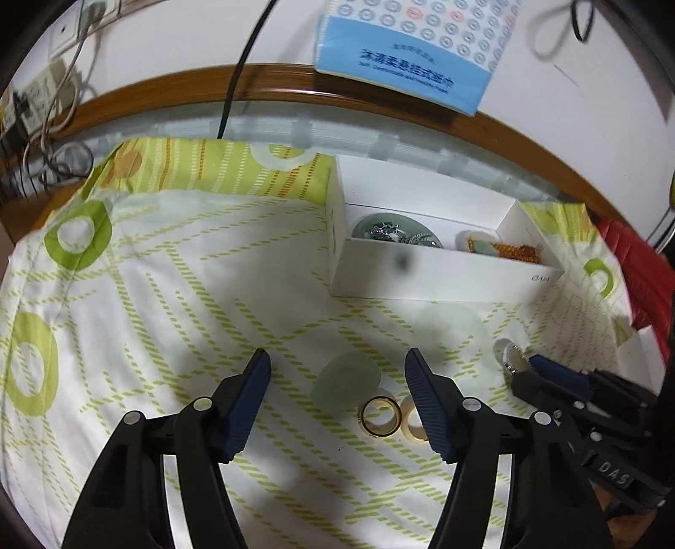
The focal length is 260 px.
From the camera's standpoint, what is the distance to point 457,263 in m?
0.135

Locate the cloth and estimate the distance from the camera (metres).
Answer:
(169,296), 0.127 metres

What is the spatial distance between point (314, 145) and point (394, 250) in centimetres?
21.0

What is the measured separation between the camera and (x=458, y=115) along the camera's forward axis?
0.202 meters

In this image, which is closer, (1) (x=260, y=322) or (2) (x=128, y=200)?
(1) (x=260, y=322)

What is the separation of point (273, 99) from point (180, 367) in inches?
9.15

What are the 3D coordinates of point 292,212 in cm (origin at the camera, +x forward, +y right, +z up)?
(18.8, -3.5, 5.7)

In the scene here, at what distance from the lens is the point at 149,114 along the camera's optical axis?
201 mm

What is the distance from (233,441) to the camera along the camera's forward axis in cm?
6.6

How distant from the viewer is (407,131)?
0.836 feet

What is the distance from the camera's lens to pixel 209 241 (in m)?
0.154

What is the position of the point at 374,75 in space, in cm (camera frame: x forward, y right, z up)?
(15.0, 2.8, 16.3)

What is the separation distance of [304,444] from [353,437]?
0.89 inches

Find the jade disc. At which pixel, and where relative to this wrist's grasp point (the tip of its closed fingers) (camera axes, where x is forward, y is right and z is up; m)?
[346,382], offset (-0.009, 0.004, -0.012)

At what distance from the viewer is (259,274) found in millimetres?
149

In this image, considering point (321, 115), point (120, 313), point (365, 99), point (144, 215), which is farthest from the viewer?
point (321, 115)

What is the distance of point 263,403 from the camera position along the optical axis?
108mm

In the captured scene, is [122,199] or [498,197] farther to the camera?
[498,197]

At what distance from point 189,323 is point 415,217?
0.189 m
